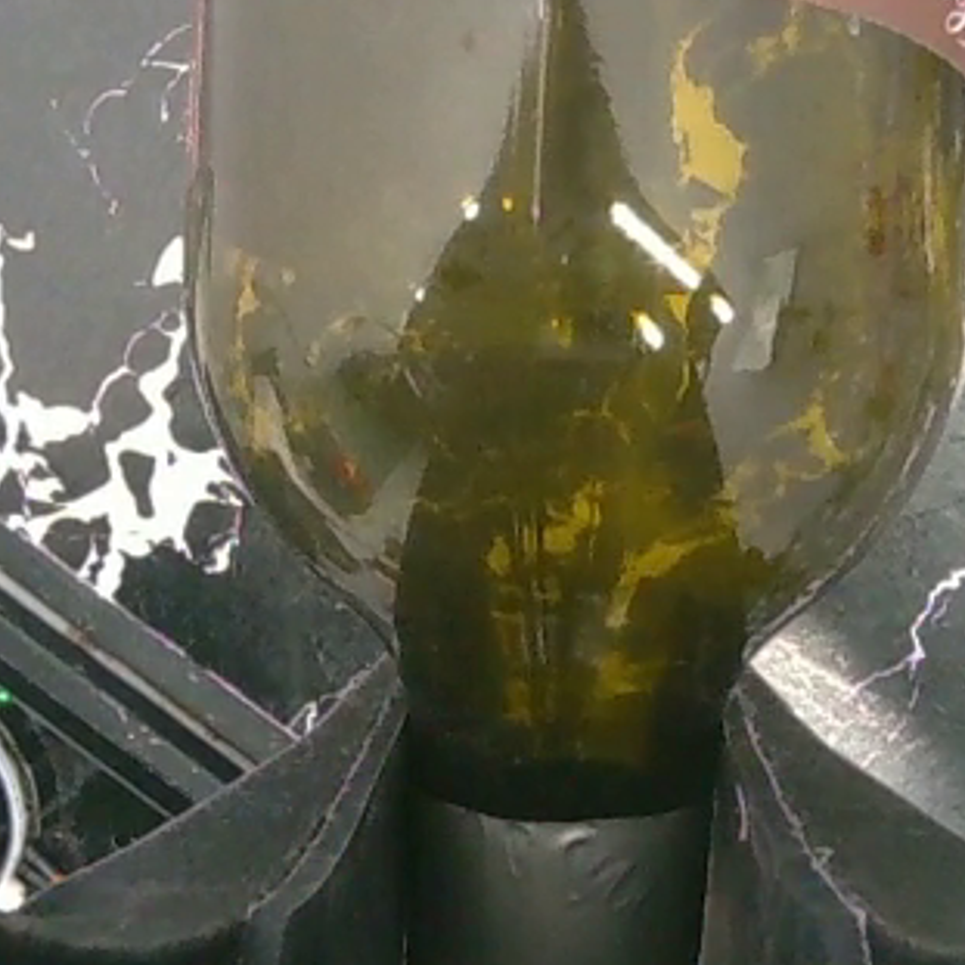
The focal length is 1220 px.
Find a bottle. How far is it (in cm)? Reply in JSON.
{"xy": [587, 107], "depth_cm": 9.0}
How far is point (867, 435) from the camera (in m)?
0.10
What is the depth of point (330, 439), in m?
0.10
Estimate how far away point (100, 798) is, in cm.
31.8
